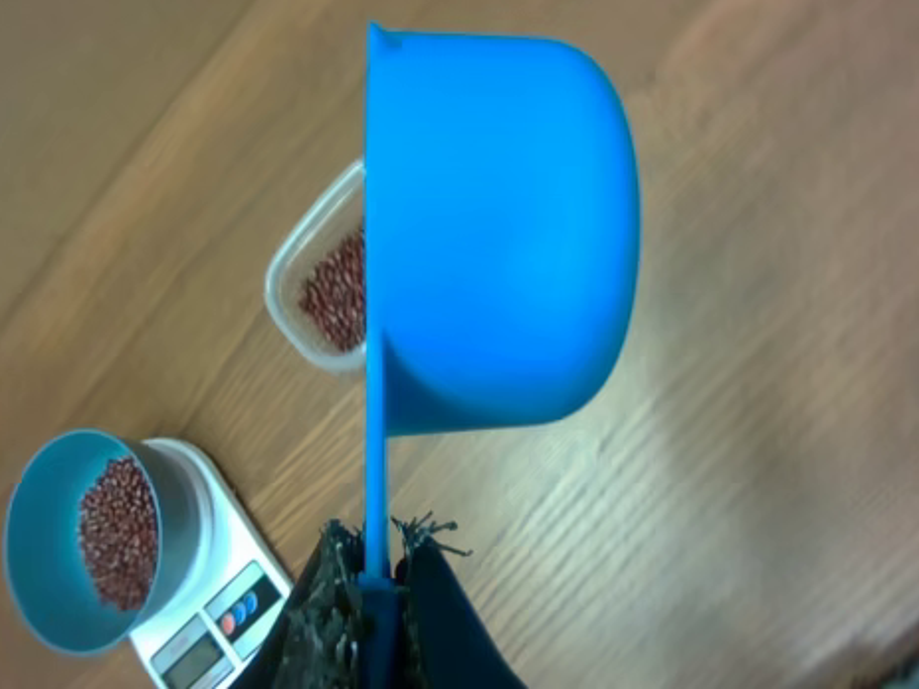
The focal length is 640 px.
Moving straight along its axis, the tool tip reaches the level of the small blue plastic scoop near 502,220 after 22 mm.
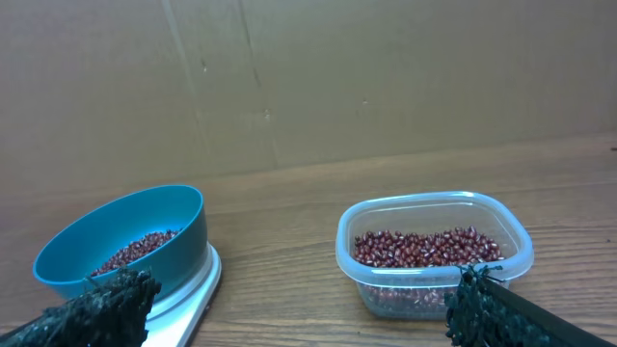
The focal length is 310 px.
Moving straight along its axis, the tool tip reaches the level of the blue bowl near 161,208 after 280 mm.
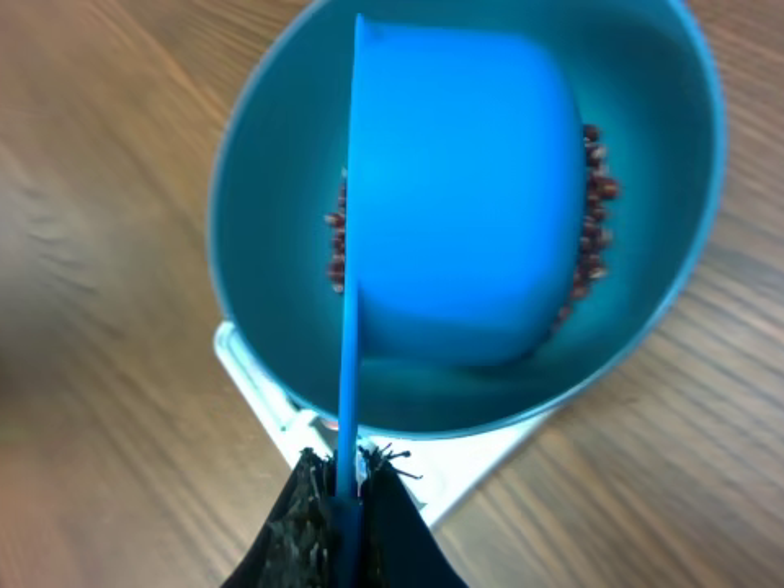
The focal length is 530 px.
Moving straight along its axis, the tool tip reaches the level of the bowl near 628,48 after 112 mm.
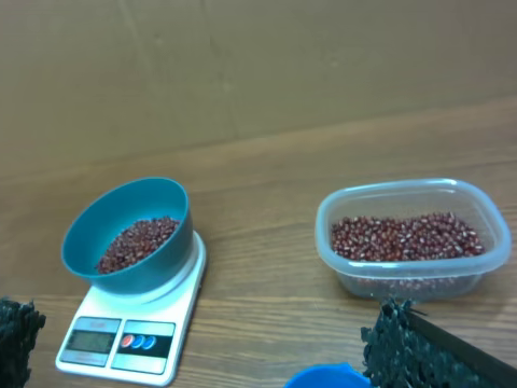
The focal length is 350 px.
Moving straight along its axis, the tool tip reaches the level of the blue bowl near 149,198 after 377 mm.
